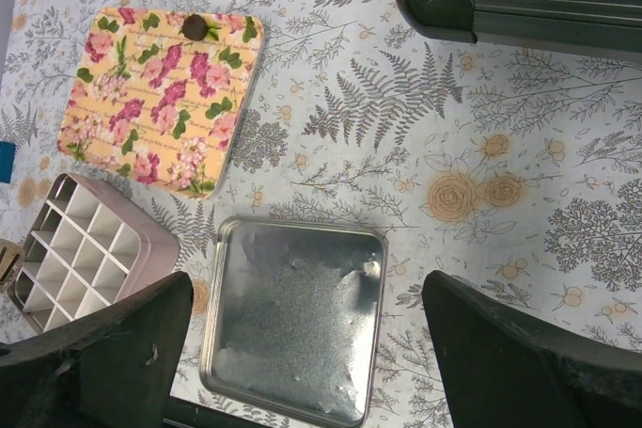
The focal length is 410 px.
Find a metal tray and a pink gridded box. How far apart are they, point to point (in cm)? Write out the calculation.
Metal tray: pixel (289, 339), depth ≈ 40.3 cm
Pink gridded box: pixel (101, 251), depth ≈ 45.0 cm
Gap across the image ≈ 22.8 cm
Depth gap = 45.0 - 40.3 = 4.7 cm
Total distance = √(gap across the image² + depth gap²) = √(22.8² + 4.7²) = 23.3 cm
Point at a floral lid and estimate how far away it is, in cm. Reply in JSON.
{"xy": [163, 84], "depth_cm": 50.8}
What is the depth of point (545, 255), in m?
0.320
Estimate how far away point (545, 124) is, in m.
0.329
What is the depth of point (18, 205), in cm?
61.7
